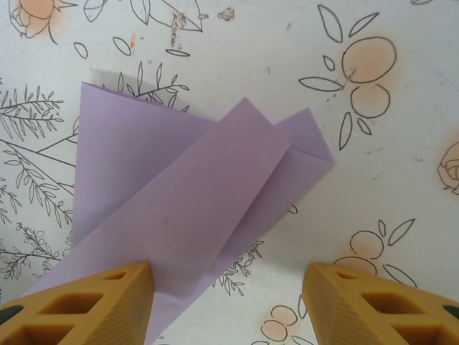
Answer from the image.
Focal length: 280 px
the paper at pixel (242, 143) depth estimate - 7.9 centimeters
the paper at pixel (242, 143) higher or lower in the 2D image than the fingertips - Higher
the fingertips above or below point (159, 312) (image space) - Above
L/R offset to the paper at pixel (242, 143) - Right 0.3 centimeters
